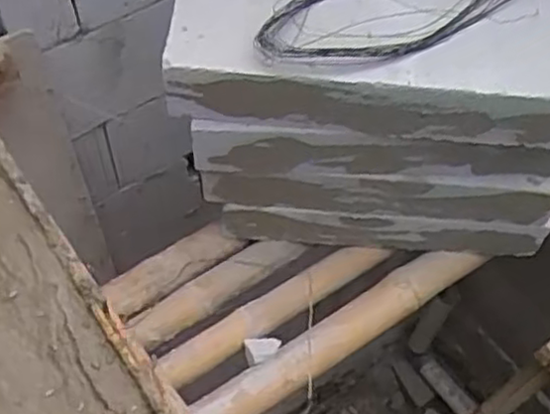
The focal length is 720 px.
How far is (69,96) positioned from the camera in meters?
1.126

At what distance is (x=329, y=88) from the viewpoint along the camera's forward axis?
2.898 feet

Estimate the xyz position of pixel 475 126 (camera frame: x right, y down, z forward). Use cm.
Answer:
(26.1, -10.5, 93.1)

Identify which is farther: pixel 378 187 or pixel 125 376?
pixel 378 187

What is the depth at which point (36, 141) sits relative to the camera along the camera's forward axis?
1.187 meters

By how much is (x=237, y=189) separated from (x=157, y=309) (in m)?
0.236

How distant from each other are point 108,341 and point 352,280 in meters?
0.676

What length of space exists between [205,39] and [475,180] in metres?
0.439

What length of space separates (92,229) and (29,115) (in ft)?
1.178

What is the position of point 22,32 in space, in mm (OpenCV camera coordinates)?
(-359, -248, 1018)

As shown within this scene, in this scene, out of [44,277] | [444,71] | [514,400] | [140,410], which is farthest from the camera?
[514,400]

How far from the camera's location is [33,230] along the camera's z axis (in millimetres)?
634

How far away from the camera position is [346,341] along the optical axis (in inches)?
43.57

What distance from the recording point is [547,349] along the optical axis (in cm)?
171.2

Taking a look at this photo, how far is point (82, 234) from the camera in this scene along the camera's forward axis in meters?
1.431

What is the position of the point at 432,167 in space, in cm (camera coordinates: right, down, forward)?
(22.5, -5.7, 102.1)

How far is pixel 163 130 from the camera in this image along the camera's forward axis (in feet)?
4.477

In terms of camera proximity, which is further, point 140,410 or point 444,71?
point 444,71

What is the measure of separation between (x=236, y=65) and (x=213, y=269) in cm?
42.7

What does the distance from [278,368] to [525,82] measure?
546 millimetres

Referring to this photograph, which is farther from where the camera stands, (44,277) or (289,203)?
(289,203)

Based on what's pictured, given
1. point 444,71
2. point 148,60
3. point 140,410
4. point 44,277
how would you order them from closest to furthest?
point 140,410 → point 44,277 → point 444,71 → point 148,60

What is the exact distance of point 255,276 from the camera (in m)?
1.186
